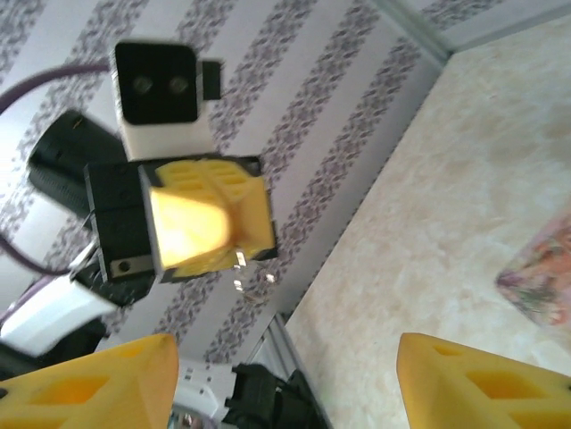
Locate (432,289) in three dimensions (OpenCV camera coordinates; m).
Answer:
(0.202, 0.098, 0.482)

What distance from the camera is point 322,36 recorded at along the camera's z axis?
0.758 m

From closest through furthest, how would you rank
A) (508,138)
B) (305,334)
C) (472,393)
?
(472,393) → (508,138) → (305,334)

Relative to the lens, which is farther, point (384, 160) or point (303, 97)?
point (384, 160)

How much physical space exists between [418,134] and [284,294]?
47.3 centimetres

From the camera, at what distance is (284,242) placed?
83.3 centimetres

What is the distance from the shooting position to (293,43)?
0.748 m

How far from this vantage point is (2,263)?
2.257ft

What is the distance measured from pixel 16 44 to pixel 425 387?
0.822 meters

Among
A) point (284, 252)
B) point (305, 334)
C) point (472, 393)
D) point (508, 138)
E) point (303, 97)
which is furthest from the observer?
point (284, 252)

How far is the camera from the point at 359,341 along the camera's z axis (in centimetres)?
55.4

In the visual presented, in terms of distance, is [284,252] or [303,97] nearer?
[303,97]

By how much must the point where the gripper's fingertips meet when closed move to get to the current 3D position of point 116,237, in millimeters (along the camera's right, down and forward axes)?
(-92, -25, 96)

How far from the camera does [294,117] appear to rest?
2.563 feet

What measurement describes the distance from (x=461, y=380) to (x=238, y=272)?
76.7 cm

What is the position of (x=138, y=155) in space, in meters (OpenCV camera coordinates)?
(-0.080, -0.034, 0.191)

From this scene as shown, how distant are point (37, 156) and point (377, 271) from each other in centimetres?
51.1

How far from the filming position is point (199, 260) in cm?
14.2

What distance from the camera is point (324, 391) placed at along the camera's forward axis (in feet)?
1.850

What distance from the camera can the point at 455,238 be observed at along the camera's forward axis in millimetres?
492

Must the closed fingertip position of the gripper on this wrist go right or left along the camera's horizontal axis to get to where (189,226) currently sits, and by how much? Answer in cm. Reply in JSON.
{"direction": "left", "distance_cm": 3.8}

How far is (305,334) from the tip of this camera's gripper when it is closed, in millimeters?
640

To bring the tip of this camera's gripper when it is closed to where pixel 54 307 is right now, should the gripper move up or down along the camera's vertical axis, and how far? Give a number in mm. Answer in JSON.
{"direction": "down", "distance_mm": 57}

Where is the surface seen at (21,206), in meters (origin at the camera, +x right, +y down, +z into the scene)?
(-0.514, -0.022, 0.676)

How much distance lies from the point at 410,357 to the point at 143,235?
15.8 cm

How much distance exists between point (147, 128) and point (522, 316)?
0.392m
